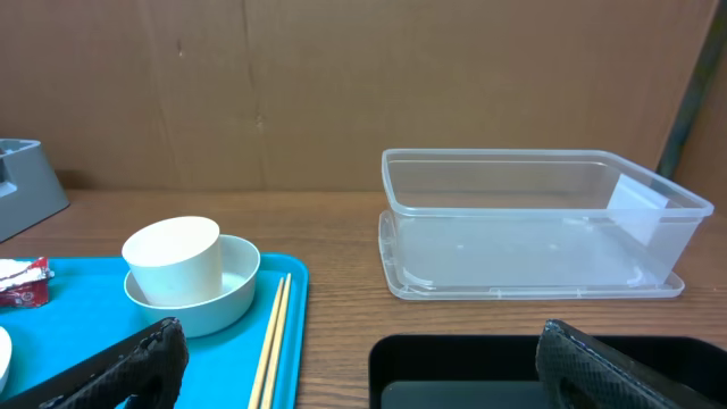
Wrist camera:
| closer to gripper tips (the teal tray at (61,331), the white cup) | white cup |
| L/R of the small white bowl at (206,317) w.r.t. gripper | left |
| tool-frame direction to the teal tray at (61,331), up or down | down |
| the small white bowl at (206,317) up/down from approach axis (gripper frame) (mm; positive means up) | -153 |
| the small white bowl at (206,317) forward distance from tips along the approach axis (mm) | 177 |
